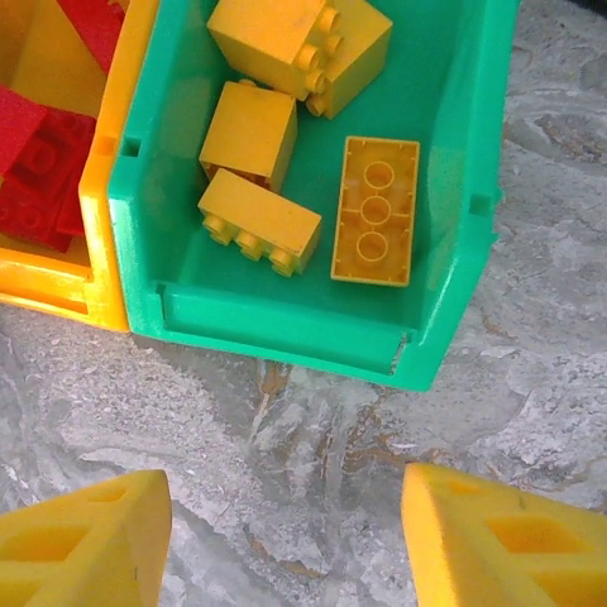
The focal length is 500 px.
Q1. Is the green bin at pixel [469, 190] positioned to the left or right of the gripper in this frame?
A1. Relative to the gripper, the green bin at pixel [469, 190] is on the right.

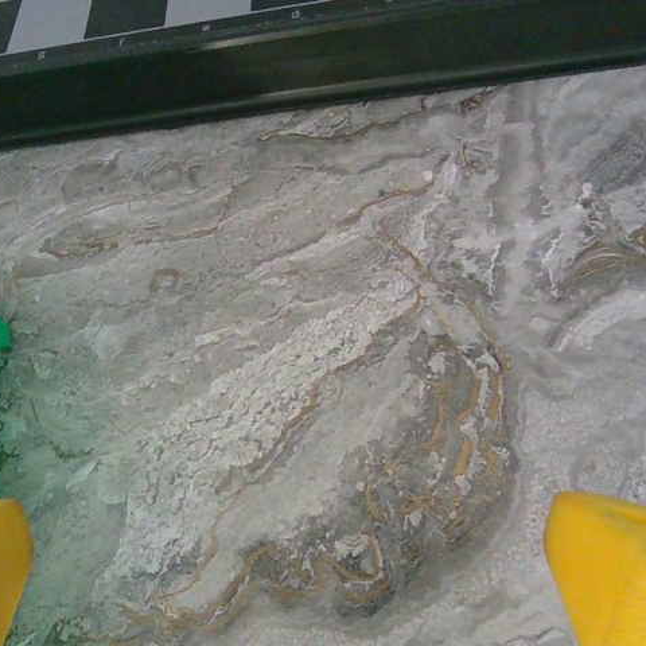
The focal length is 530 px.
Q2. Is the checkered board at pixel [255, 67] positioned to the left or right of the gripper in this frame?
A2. Relative to the gripper, the checkered board at pixel [255, 67] is on the left.

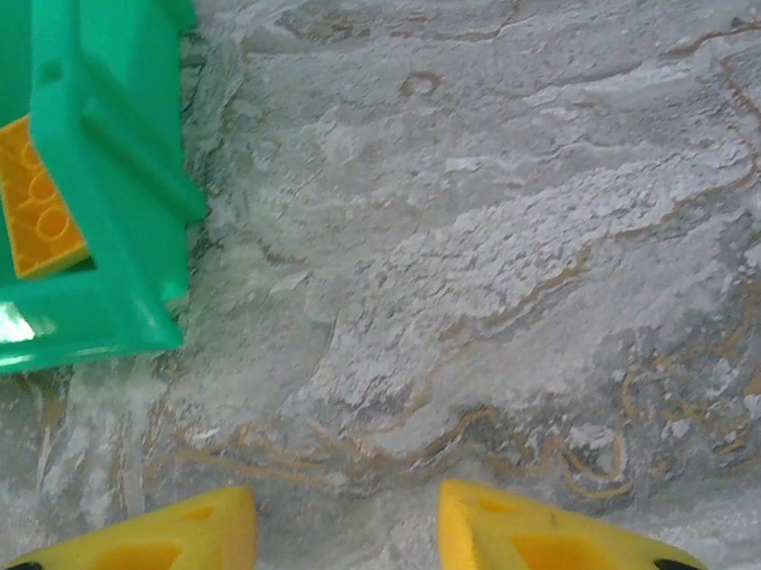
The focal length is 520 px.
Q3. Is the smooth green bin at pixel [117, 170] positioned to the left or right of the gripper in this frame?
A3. Relative to the gripper, the smooth green bin at pixel [117, 170] is on the left.

